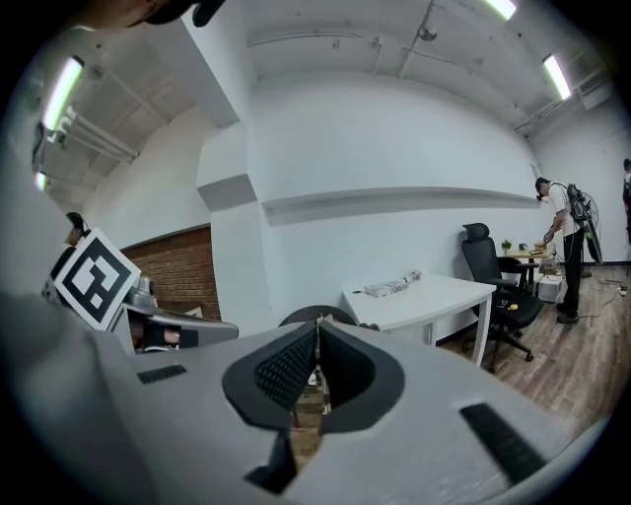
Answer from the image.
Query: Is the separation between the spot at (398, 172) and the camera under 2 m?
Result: Yes
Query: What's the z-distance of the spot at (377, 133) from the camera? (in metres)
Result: Its depth is about 1.030 m.
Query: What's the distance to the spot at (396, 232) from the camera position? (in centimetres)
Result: I'd estimate 114.4 cm.
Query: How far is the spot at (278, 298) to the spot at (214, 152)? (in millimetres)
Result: Just about 1204 mm.
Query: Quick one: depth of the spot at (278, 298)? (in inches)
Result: Somewhere near 42.7 in.
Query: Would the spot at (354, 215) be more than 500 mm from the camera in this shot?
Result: Yes
